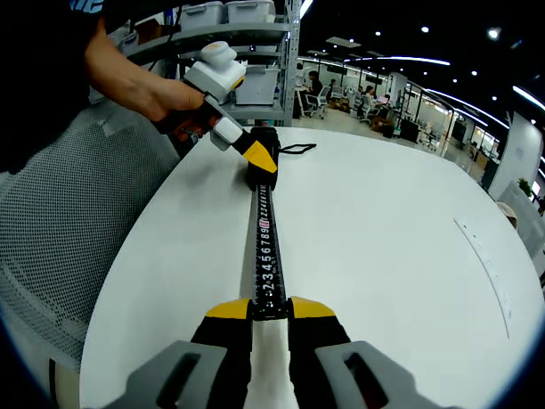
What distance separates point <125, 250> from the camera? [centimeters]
17.5 cm.

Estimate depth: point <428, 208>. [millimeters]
281 mm.

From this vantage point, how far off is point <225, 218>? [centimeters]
23.4 cm.

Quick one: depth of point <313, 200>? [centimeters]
27.5 cm.

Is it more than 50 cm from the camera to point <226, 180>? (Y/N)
N.

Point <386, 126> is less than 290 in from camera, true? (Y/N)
Y.

